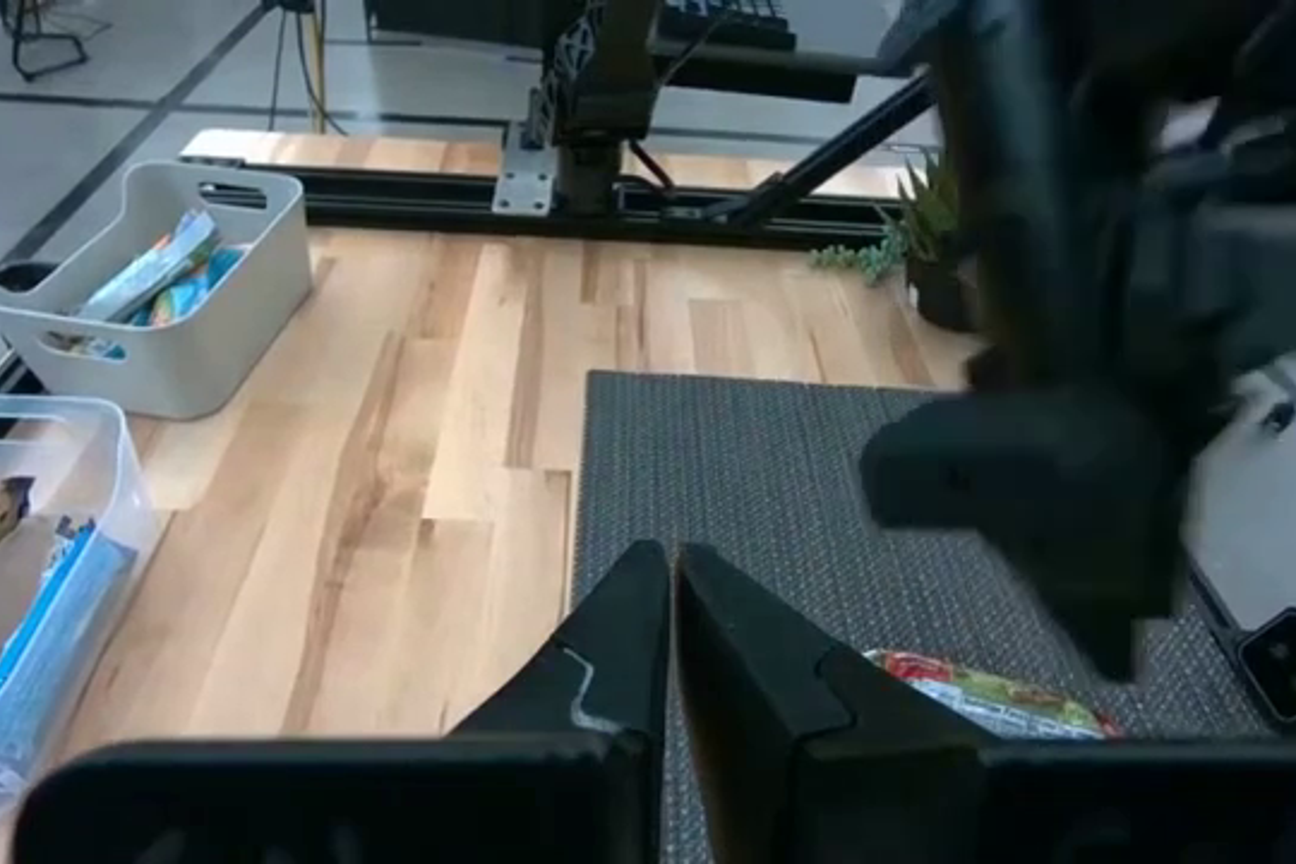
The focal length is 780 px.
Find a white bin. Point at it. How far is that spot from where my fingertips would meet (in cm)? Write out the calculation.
Where the fingertips would meet: at (671, 575), depth: about 11.0 cm
White bin: at (178, 373), depth: about 47.9 cm
Ahead = object depth - fingertip depth = 47.9 - 11.0 = 36.9 cm
Right of the fingertips: about -27.1 cm
Down from the fingertips: about -6.0 cm
Distance = sqrt(ahead^2 + right^2 + down^2) = sqrt(36.9^2 + (-27.1)^2 + (-6.0)^2) = 46.2 cm
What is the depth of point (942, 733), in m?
0.058
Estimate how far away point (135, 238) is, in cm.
58.6
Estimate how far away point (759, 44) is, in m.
0.891
